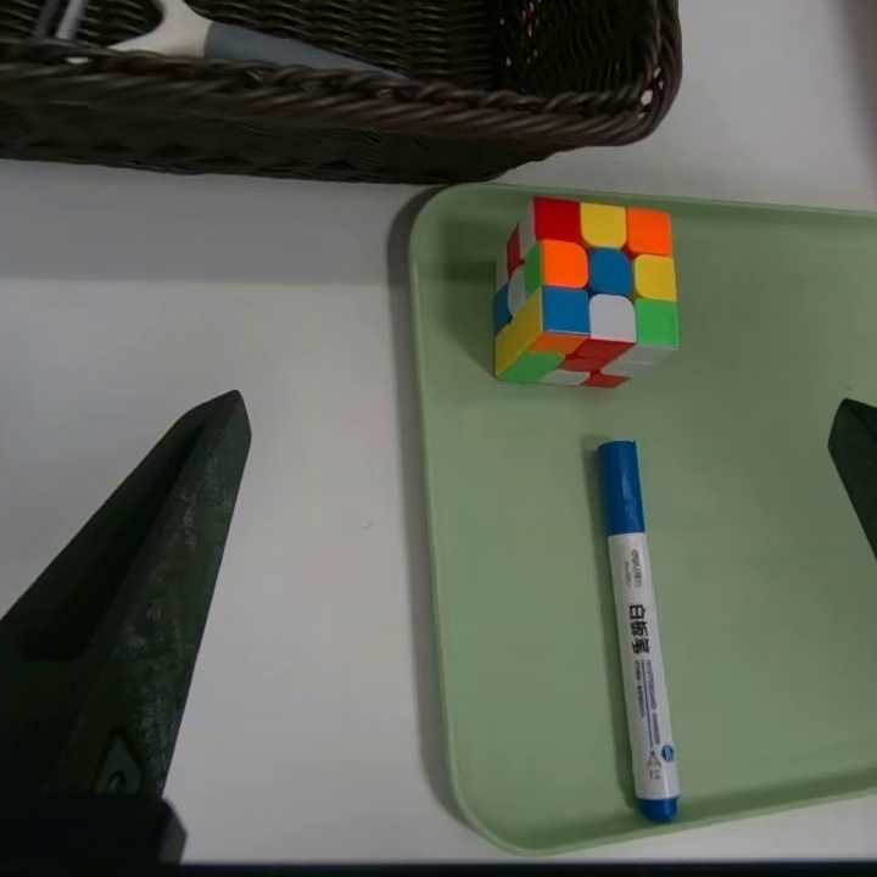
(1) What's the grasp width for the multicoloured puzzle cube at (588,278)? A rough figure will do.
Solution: Roughly 3 inches.
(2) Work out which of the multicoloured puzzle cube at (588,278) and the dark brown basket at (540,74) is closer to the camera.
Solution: The multicoloured puzzle cube.
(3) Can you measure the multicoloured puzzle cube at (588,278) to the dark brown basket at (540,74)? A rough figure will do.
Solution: Roughly 4 inches.
